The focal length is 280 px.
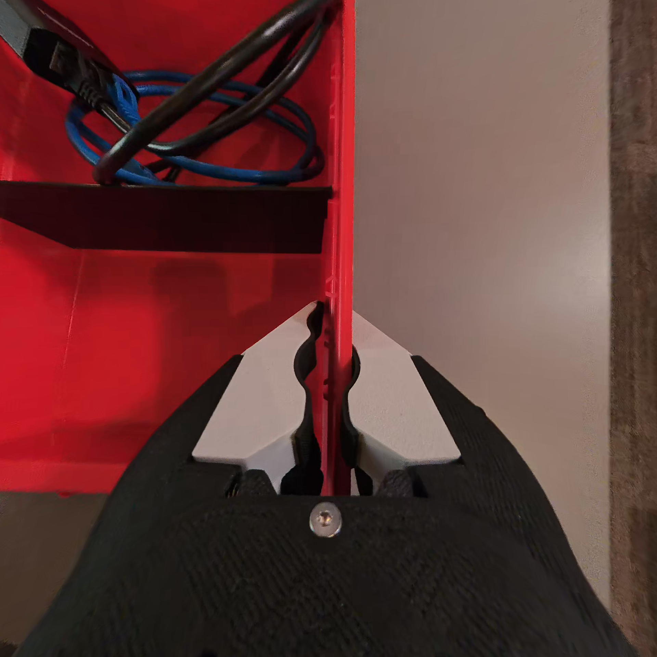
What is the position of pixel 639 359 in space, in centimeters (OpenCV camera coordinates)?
(99.4, 9.9, 88.1)

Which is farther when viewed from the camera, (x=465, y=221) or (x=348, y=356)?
(x=465, y=221)

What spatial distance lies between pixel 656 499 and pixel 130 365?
137.1 centimetres

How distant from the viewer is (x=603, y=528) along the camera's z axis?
0.182 m

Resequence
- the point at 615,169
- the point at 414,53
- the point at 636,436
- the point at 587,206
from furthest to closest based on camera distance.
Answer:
the point at 615,169 → the point at 636,436 → the point at 414,53 → the point at 587,206

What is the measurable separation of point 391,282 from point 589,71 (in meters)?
0.251

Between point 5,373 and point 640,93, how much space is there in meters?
1.818

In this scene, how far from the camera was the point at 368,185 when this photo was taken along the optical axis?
8.63 inches

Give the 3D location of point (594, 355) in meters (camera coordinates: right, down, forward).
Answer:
(0.191, 0.019, 0.198)

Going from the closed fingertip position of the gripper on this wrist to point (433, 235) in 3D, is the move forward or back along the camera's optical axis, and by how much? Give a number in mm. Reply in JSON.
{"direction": "forward", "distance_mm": 59}

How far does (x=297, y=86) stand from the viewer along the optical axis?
20.3 cm

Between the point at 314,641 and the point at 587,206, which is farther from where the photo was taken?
the point at 587,206

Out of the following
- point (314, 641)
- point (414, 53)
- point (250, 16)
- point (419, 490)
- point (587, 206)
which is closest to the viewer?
point (314, 641)

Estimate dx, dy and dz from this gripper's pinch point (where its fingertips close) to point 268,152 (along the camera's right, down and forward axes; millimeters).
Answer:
(-46, -124, 62)

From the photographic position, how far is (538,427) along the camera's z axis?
0.628ft

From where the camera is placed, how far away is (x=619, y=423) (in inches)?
33.67

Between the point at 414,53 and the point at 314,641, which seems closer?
the point at 314,641

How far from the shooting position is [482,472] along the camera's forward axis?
0.061m

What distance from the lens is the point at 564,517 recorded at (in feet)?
0.601

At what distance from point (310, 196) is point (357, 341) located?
76 millimetres

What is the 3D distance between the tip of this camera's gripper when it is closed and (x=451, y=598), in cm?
12.6

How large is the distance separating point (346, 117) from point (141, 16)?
0.597ft

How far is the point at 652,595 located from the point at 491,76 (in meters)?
1.372

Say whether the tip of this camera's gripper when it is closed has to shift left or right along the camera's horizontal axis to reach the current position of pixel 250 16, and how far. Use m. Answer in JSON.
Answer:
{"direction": "left", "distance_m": 0.049}

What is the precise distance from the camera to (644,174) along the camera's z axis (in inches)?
38.17

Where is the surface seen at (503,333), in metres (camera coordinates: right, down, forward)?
(0.127, 0.004, 0.201)

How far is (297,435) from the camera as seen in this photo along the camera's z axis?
0.070 meters
